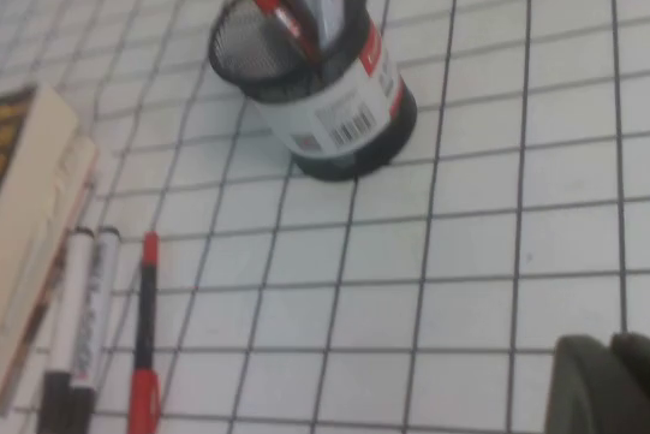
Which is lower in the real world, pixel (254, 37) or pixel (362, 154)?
pixel (362, 154)
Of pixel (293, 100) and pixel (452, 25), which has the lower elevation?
pixel (452, 25)
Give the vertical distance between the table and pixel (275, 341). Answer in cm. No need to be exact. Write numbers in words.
zero centimetres
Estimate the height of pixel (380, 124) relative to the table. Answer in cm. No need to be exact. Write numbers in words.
three centimetres
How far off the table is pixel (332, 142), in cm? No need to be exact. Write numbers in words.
four centimetres
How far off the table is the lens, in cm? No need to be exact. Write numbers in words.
thirty-two centimetres
